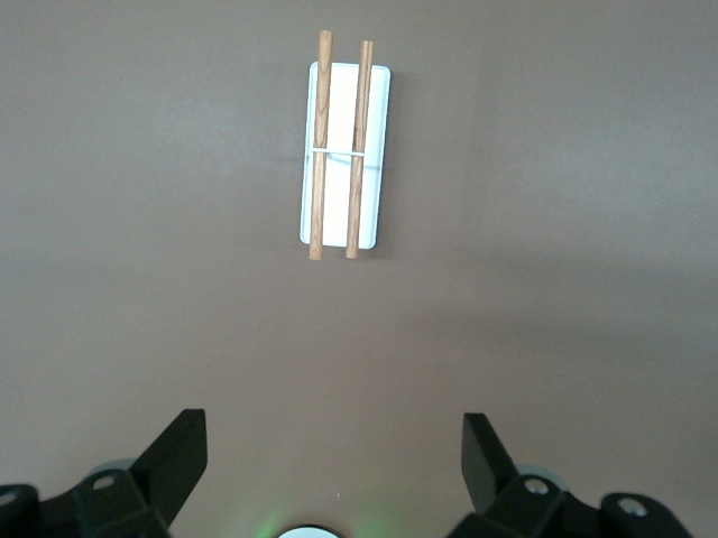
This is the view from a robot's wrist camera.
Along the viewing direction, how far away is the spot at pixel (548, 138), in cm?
Somewhere near 58.0cm.
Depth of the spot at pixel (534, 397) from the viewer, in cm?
64.6cm.
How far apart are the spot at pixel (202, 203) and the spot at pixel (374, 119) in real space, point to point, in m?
Somewhere around 0.269m.
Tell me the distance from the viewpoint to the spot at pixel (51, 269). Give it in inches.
About 25.5in.
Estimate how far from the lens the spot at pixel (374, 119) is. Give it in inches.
It's roughly 22.6in from the lens.
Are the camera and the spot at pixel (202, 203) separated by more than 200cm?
no
